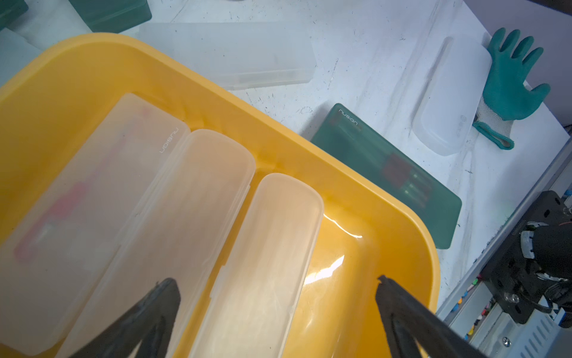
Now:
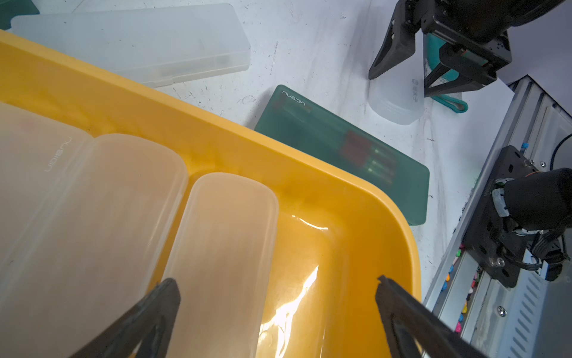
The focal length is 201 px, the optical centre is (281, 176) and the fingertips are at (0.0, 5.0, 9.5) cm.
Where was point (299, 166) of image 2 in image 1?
[344, 178]
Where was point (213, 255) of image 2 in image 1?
[268, 239]
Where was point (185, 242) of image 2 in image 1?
[248, 225]
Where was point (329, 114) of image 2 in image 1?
[376, 135]
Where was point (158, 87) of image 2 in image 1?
[235, 90]
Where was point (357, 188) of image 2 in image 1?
[392, 206]
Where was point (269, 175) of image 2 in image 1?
[318, 182]
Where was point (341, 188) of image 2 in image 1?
[378, 203]
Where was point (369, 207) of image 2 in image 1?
[401, 225]
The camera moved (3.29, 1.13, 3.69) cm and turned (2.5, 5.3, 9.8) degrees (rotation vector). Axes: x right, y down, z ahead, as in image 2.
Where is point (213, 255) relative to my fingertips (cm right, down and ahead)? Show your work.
Same point in image 1: (268, 239)
Lens distortion: small
With the camera's turn undone = (268, 239) rotated by (-2.5, -5.3, -9.8) degrees = (261, 252)
Disparity in x = 261 - 213 = 48 px
Pixels from centre = 261 - 281 = -20 px
Depth = (focal length * move right - pixels from centre * move ahead) / disparity = (201 * 3.29 - (-20) * 3.69) / 48 = (661.29 - (-73.8)) / 48 = 735.09 / 48 = 15.3 cm
Right of the camera ~ -5.2 cm
Down from the camera ~ 5.6 cm
From the fingertips = (right, down, depth) - fingertips = (-5.2, 5.6, 15.3) - (0.0, 5.0, 9.5) = (-5.2, 0.6, 5.8) cm
Is that point where the fingertips would close? no
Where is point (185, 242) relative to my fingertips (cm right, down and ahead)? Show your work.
Same point in image 1: (248, 225)
Lens distortion: small
With the camera's turn undone = (248, 225) rotated by (-2.5, -5.3, -9.8) degrees = (238, 242)
Disparity in x = 238 - 185 = 53 px
Pixels from centre = 238 - 281 = -43 px
Depth = (focal length * move right - pixels from centre * move ahead) / disparity = (201 * 3.29 - (-43) * 3.69) / 53 = (661.29 - (-158.67)) / 53 = 819.96 / 53 = 15.5 cm
Right of the camera ~ -7.4 cm
Down from the camera ~ 4.8 cm
From the fingertips = (right, down, depth) - fingertips = (-7.4, 4.8, 15.5) - (0.0, 5.0, 9.5) = (-7.4, -0.2, 6.0) cm
Is that point where the fingertips would close? no
